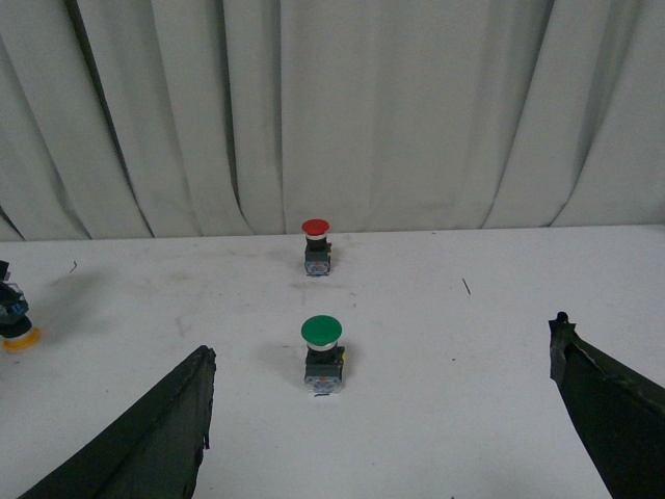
**Question:** is the green button at (322, 330) less than 2 centimetres across
Answer yes or no.
**Answer:** No.

**Question:** does moving the green button at (322, 330) to the red-capped button at (315, 228) mean bringing it closer to the camera or farther from the camera?
**Answer:** Farther.

**Question:** Relative to the red-capped button at (315, 228), is the green button at (322, 330) up or down in the image?
**Answer:** Down.

